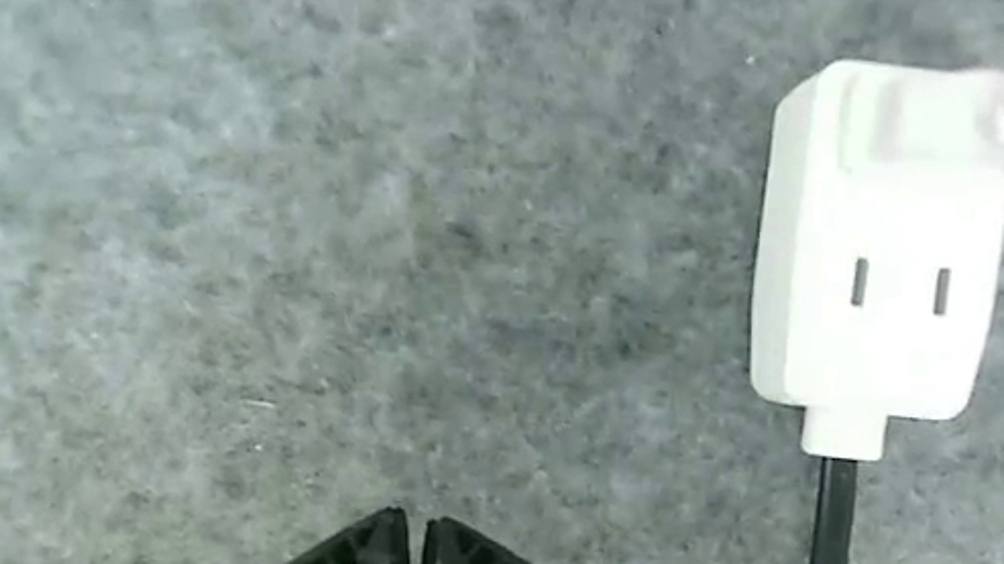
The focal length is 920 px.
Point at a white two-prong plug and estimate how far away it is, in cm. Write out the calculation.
Location: (895, 159)
Edge pixels: (922, 419), (945, 71)
Size in the image = sqrt((945 - 922)^2 + (419 - 71)^2) = 349 px
Real size ≈ 4.9 cm
Depth = focal length * real size / size in the image = 920 * 4.9 / 349 = 12.9 cm
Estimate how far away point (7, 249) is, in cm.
14.4
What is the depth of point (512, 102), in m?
0.15
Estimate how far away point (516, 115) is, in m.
0.15
